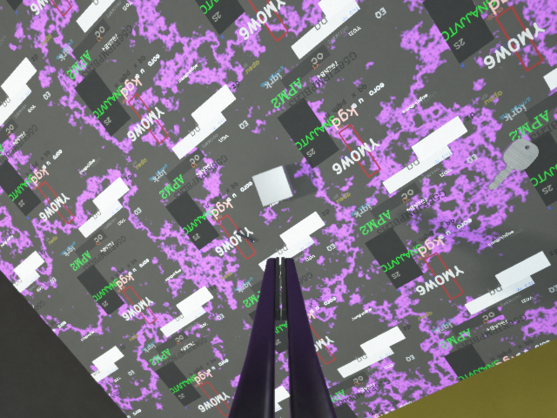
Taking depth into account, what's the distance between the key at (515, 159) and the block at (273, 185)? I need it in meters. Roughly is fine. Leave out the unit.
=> 0.24
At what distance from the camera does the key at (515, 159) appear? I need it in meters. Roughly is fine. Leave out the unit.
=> 0.23
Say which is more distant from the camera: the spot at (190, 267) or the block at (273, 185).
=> spot at (190, 267)
